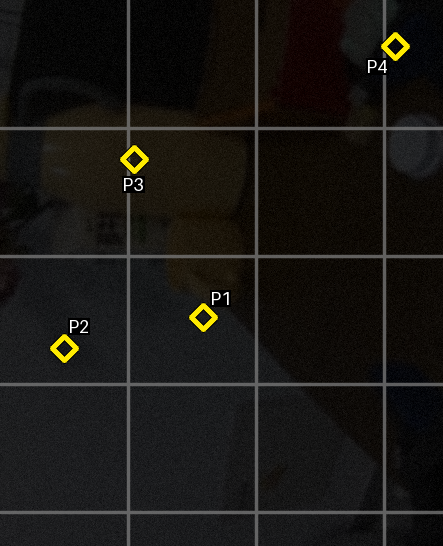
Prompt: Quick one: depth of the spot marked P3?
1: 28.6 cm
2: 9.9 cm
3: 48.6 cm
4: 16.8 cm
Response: 3

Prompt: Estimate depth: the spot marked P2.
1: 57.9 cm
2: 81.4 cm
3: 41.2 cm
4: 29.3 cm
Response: 2

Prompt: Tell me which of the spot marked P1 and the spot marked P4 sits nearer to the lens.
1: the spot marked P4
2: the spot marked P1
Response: 1

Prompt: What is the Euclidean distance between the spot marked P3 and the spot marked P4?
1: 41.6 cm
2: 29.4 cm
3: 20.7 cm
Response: 1

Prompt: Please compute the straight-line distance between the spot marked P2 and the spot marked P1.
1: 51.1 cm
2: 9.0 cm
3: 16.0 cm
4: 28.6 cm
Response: 4

